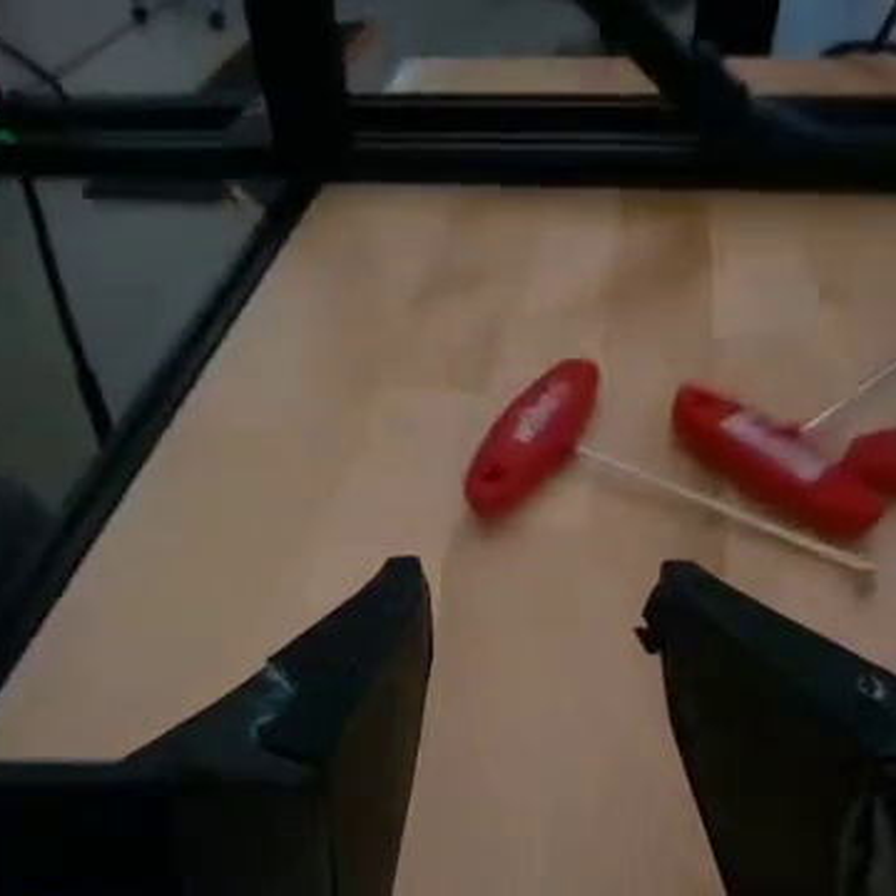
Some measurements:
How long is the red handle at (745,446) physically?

About 7.4 cm.

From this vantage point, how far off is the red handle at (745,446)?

About 26.3 cm.

